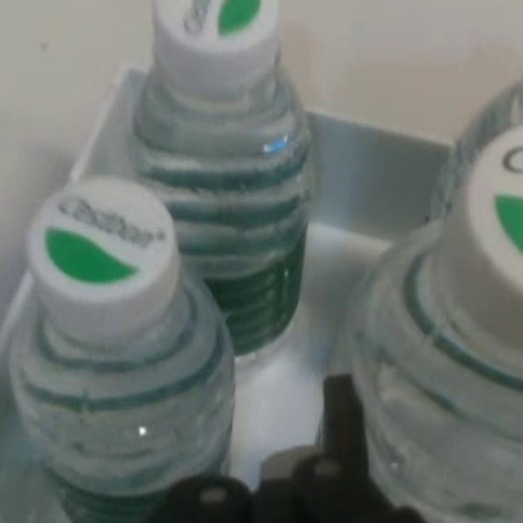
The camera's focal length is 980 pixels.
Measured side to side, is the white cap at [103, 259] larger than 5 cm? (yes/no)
no
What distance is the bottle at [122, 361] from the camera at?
22.7 cm.
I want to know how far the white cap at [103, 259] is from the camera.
Around 20.8 cm.
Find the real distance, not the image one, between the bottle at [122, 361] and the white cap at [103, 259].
Straight line: 3.0 cm.
